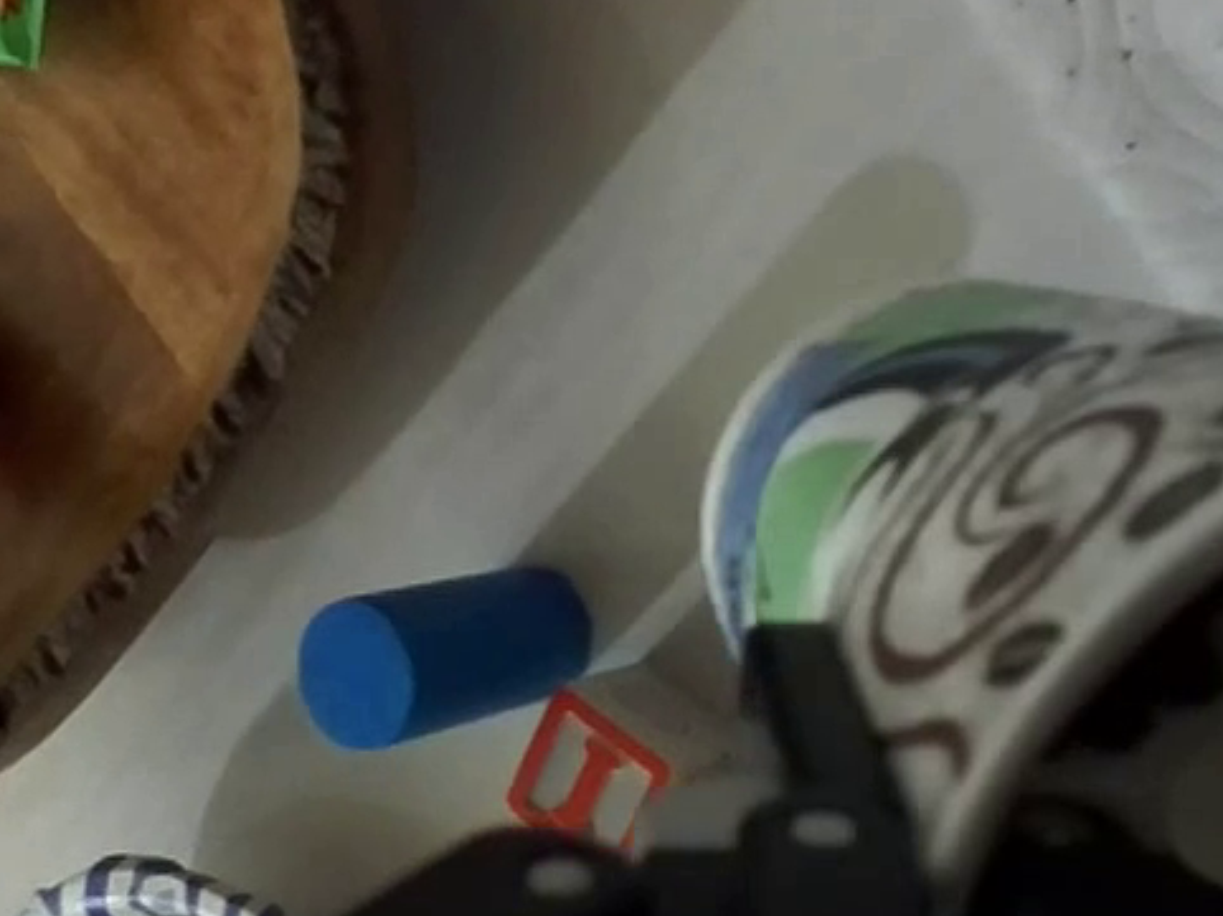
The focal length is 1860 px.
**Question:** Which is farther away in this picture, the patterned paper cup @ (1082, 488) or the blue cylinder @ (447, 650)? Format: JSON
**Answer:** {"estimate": "blue cylinder"}

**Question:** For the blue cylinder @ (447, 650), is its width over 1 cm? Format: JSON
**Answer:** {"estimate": true}

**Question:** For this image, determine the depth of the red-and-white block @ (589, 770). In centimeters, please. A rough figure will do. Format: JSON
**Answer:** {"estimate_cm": 36}

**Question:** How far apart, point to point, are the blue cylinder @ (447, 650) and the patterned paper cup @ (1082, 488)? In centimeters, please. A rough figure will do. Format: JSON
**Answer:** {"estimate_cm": 22}

